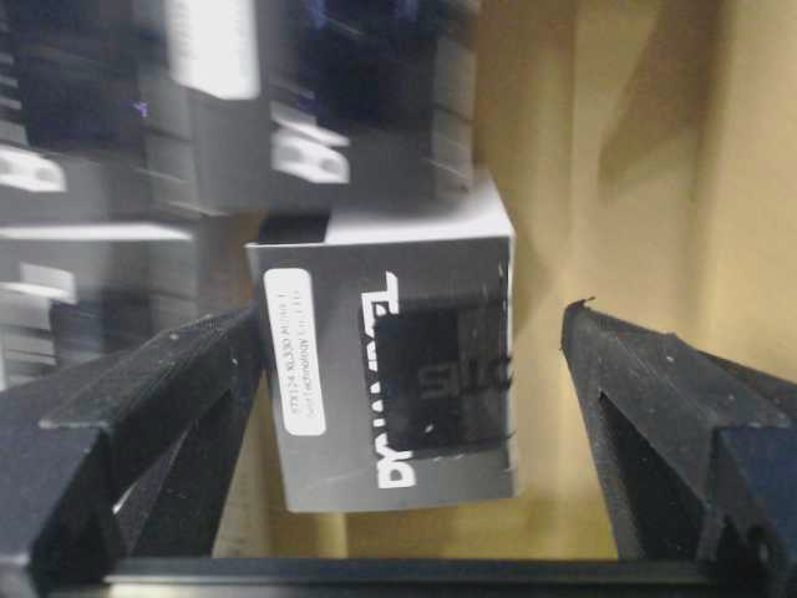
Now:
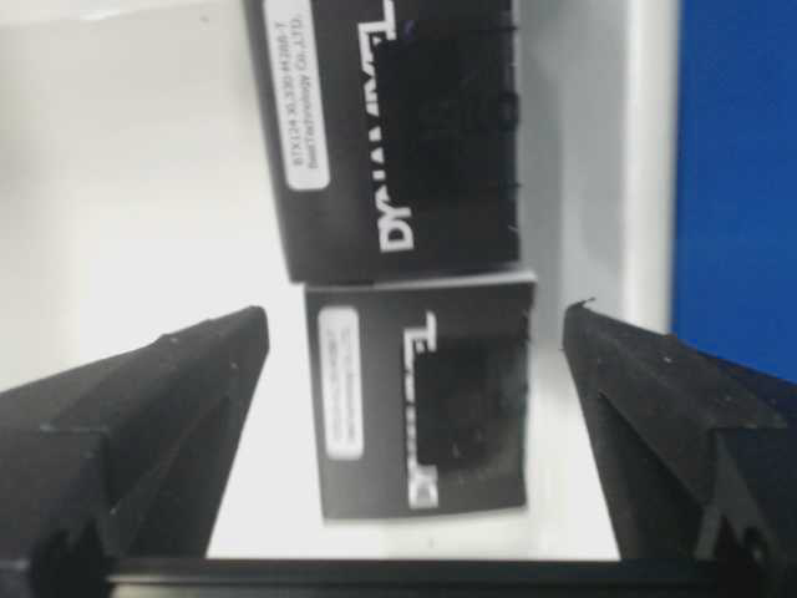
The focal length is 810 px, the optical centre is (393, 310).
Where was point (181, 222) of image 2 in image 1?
out of view
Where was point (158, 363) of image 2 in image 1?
on the gripper
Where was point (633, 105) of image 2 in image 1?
out of view
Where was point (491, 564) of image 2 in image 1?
on the gripper
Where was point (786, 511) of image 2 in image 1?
on the gripper
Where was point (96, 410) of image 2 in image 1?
on the gripper
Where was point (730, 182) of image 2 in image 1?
out of view
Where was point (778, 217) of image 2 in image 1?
out of view
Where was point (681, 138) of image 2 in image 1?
out of view
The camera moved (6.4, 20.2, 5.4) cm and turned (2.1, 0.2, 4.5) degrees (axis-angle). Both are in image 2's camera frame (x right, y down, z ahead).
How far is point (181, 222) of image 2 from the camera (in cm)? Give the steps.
Match in image 1: out of view, so can't triangulate
Depth by eye ~ 21.1 cm
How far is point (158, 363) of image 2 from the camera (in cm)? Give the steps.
Match in image 1: it moves with the camera, so can't triangulate
Depth by eye ~ 11.2 cm
